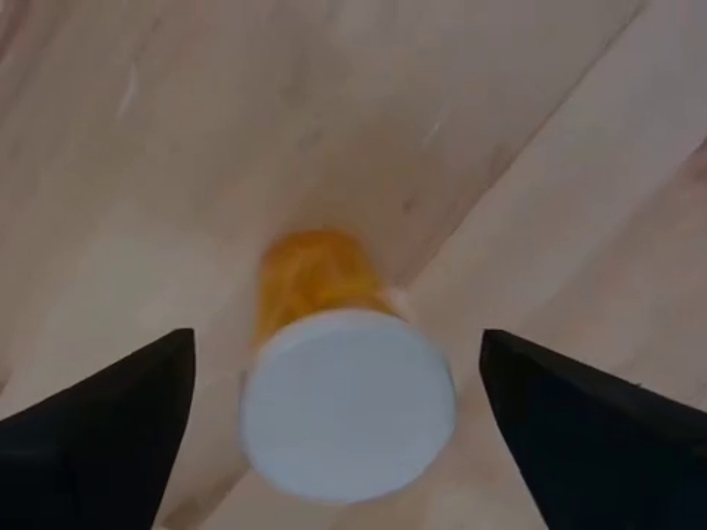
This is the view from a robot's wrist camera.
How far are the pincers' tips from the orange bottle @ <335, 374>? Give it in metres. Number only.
0.017
